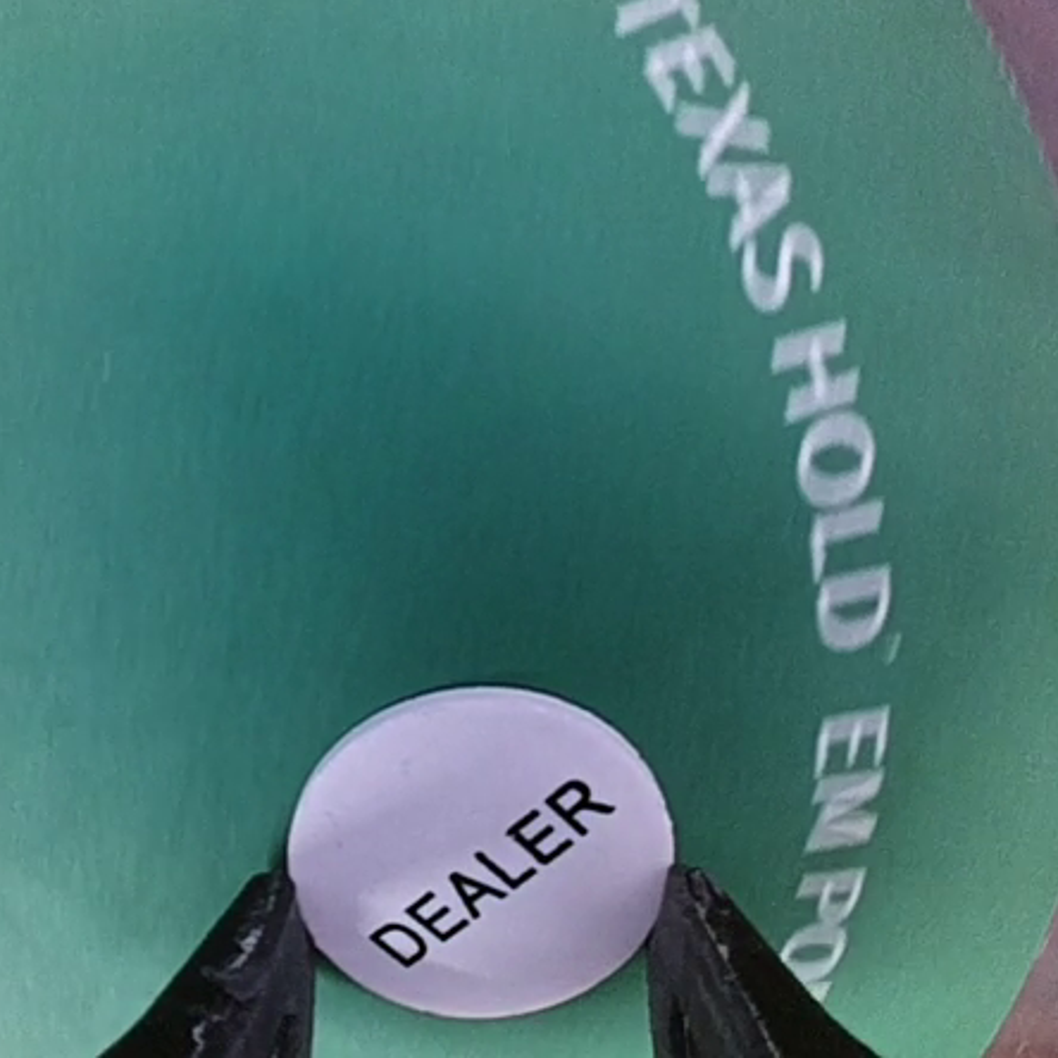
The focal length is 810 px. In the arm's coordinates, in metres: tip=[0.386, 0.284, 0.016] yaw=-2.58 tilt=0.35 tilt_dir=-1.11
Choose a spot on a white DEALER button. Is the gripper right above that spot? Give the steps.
White DEALER button: at (482, 842)
Where the gripper would land: (482, 914)
Error right in the picture ≈ 0.001 m
Error up in the picture ≈ 0.013 m
Picture right, in the arm's axes = (cos(yaw), sin(yaw)) = (cos(-2.58), sin(-2.58)) = (-0.846, -0.533)
Picture up, in the arm's axes = (-sin(yaw), cos(yaw)) = (0.533, -0.846)
Move = error right × picture right + error up × picture up = 0.001 × (-0.846, -0.533) + 0.013 × (0.533, -0.846) = (0.006, -0.012) m
Target = tip + move = (0.386, 0.284) + (0.006, -0.012) = (0.392, 0.272) m
Length of the move = √(0.006² + (-0.012)²) = 0.013 m
Lined up (within 0.02 m)? 0.013 < 0.02, so yes
